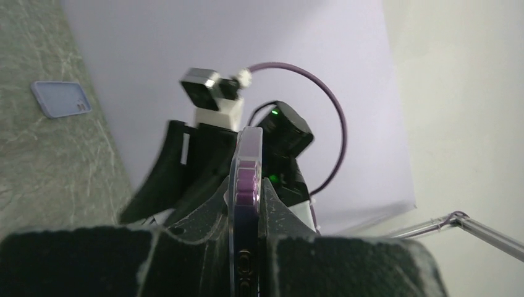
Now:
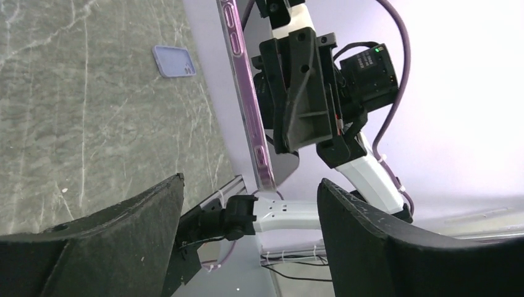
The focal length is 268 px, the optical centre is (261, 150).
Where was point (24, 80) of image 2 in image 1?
out of view
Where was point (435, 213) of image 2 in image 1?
[338, 226]
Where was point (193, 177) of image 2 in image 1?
hidden
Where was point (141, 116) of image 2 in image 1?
[18, 171]
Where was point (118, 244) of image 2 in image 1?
on the gripper
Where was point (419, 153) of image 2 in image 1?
[321, 176]
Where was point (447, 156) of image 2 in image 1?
[342, 176]
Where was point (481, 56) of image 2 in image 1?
[358, 94]
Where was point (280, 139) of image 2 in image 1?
moved
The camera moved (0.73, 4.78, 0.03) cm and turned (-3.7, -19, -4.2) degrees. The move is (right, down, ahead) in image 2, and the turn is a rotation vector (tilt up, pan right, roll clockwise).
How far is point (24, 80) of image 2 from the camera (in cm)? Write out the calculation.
Match in image 1: out of view, so can't triangulate
Depth ~ 35.6 cm
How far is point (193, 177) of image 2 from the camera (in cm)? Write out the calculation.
Match in image 1: hidden, so can't triangulate
Depth ~ 65.8 cm
